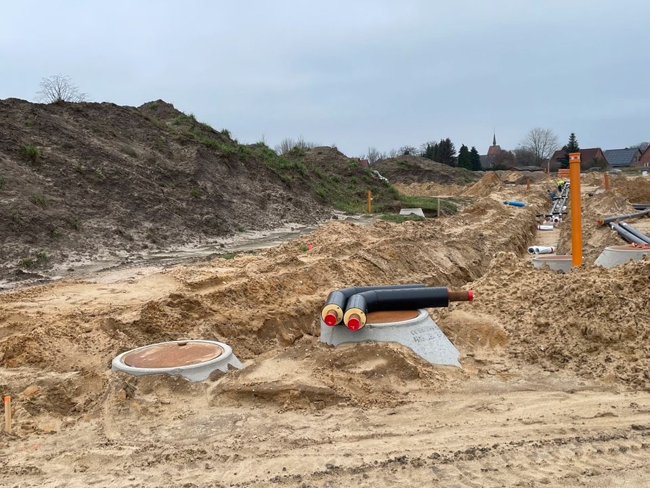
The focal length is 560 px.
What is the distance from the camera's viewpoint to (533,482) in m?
3.49

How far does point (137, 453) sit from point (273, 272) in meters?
5.34

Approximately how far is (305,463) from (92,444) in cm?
168

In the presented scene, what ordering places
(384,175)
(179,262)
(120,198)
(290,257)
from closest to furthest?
(290,257)
(179,262)
(120,198)
(384,175)

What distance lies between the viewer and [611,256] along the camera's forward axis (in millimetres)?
8977

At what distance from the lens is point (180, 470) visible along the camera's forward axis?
3803mm

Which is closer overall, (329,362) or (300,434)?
(300,434)

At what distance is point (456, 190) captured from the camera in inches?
1746

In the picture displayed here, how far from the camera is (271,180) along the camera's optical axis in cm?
2303

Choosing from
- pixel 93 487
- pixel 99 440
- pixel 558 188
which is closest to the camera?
pixel 93 487

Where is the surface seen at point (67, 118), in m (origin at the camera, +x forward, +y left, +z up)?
(19.03, 8.77, 4.28)

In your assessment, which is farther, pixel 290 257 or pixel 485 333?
pixel 290 257

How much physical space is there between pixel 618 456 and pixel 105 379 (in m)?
4.33

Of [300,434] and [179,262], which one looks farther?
[179,262]

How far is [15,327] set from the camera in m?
6.65

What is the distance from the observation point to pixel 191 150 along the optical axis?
2122cm

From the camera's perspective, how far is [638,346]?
18.1ft

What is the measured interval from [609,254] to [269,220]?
12257 millimetres

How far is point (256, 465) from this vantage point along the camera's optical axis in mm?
3816

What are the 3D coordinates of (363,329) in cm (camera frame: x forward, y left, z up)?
(556, -39, -84)

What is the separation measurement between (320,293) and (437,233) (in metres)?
5.60

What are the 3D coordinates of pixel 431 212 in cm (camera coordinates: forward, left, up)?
(2480, -473, 140)

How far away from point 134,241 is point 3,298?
5.49 meters
